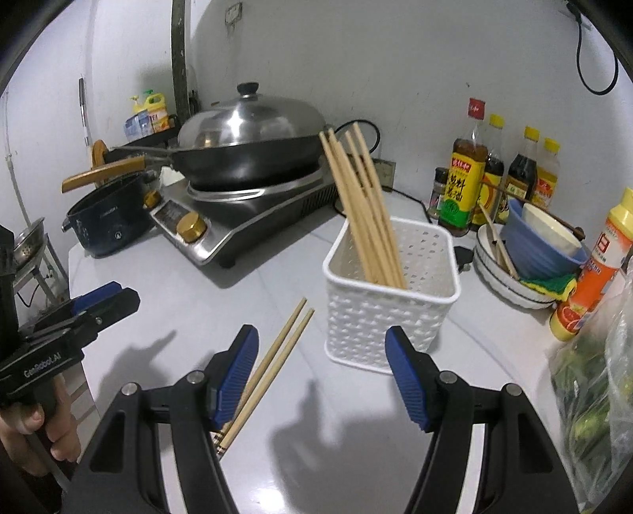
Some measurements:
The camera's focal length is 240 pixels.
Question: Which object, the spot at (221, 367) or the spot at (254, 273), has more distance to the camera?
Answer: the spot at (254, 273)

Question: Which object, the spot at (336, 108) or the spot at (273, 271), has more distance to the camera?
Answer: the spot at (336, 108)

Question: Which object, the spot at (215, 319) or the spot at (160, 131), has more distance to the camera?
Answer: the spot at (160, 131)

